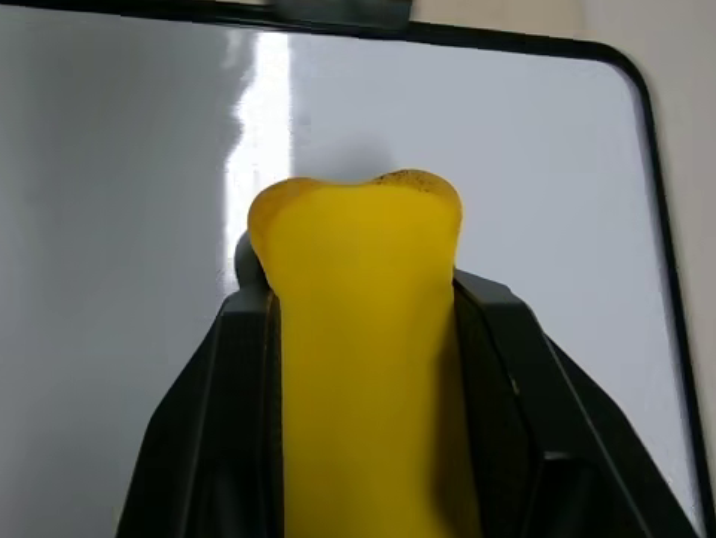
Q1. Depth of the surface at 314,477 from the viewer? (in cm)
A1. 8.2 cm

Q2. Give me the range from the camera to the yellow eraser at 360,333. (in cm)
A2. 8.8 cm

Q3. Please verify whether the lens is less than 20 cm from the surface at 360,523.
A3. yes

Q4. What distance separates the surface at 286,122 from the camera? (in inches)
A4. 4.3 in

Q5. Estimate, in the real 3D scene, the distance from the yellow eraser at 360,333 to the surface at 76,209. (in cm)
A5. 5.3 cm

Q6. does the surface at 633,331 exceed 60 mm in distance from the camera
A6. yes

